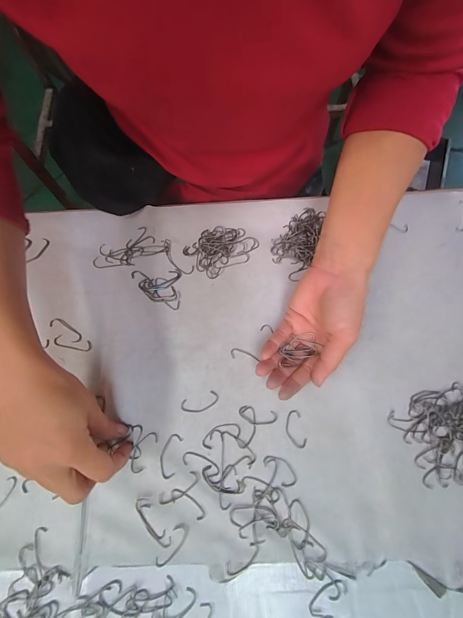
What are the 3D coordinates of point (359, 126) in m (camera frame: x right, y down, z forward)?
(0.128, -0.182, 0.281)

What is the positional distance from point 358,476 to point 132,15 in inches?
14.99

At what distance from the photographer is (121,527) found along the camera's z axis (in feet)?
0.83

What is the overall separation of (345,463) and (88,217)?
1.339ft

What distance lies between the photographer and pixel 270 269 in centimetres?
33.4

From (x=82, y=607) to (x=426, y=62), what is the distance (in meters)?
0.54

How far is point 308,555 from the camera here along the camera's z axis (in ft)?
0.81

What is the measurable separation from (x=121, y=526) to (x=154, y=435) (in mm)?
79

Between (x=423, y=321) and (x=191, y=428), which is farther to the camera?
(x=423, y=321)

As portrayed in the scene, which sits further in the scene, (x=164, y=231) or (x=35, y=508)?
(x=164, y=231)

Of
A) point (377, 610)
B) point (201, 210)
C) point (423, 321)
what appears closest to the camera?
point (377, 610)

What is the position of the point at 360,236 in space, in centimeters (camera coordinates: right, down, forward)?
(11.6, -6.5, 25.1)

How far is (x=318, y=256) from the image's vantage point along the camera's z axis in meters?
0.27

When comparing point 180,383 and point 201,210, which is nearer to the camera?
point 180,383

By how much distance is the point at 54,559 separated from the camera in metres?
0.25

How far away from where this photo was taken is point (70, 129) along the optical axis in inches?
11.79

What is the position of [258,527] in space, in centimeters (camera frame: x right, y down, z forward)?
(2.4, 19.7, 25.3)

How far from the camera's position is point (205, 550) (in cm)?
25.0

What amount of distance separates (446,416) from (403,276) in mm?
153

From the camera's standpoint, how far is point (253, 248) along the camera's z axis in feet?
1.12

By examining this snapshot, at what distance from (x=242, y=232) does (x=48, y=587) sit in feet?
1.28

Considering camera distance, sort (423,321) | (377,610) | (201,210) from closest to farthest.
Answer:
1. (377,610)
2. (423,321)
3. (201,210)

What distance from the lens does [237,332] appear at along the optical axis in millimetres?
311
